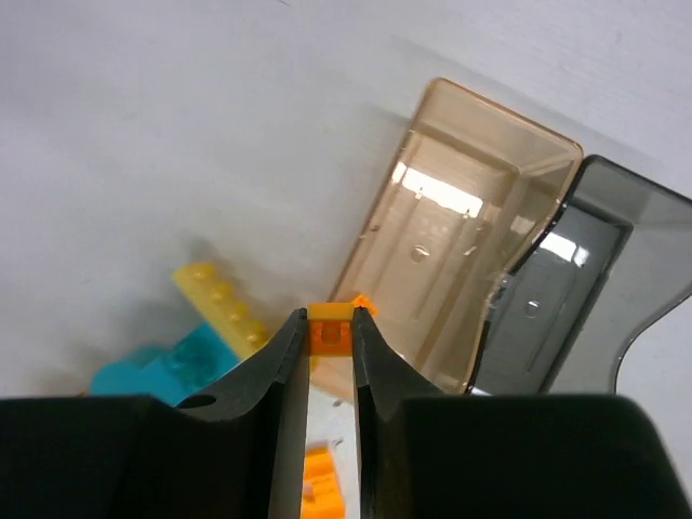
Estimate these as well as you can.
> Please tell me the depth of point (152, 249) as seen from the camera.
27.0 centimeters
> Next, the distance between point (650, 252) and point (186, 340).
28.7 centimeters
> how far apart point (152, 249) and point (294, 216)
9.3 centimeters
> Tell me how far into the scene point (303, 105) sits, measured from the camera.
26.0 centimeters
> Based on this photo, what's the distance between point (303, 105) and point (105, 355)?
20.5 centimeters
